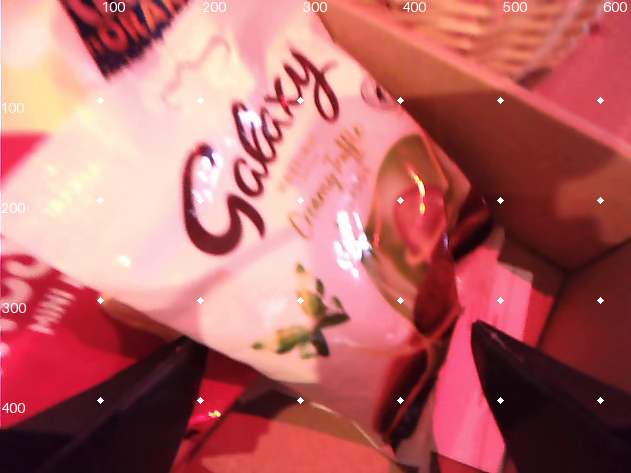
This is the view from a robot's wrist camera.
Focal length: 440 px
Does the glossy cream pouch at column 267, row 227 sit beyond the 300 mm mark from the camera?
Nope
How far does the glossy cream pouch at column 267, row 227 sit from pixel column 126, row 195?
Approximately 34 mm
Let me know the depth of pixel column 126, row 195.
Approximately 104 mm
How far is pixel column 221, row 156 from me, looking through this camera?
Approximately 116 mm
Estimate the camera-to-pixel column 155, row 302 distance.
Approximately 101 mm
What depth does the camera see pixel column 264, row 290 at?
Approximately 108 mm
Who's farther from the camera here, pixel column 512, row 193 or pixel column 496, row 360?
Pixel column 512, row 193
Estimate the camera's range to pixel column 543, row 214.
Approximately 165 mm
